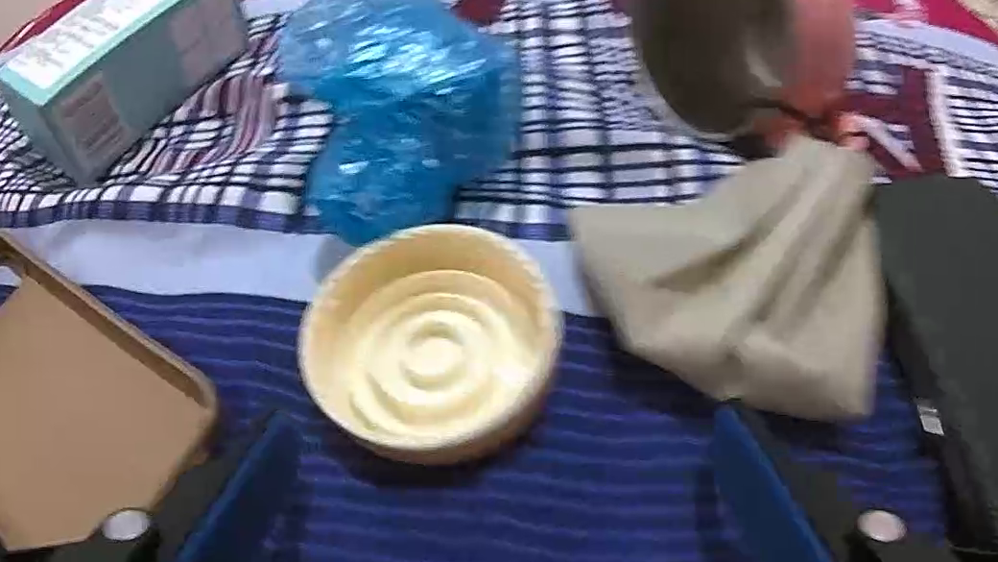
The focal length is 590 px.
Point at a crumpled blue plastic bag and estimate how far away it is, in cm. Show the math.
Position in the image: (397, 110)
Edges: (332, 118), (520, 82)
Span in pixels = sqrt((520 - 332)^2 + (118 - 82)^2) = 191 px
Physical span ≈ 5.6 cm
Depth = focal length * physical span / span in pixels = 590 * 5.6 / 191 = 17.3 cm
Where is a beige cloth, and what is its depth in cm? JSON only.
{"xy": [749, 283], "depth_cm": 13.2}
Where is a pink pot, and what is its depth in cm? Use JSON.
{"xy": [740, 34], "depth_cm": 18.2}
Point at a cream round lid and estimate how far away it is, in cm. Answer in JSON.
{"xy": [431, 346], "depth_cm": 14.4}
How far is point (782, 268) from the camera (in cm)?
13.1
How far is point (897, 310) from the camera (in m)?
0.137
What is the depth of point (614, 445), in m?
0.129
